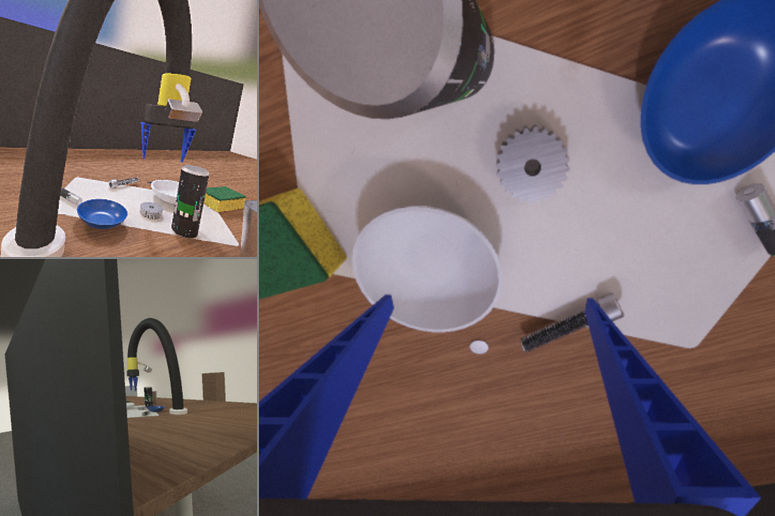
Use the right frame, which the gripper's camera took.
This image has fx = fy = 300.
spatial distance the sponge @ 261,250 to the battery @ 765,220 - 380 millimeters.
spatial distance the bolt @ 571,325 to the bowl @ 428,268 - 142 millimeters.
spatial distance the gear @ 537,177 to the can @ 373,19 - 148 millimeters.
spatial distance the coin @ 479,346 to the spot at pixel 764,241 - 274 millimeters.
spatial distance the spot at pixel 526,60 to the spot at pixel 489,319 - 221 millimeters.
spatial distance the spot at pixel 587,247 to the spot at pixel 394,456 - 432 millimeters.
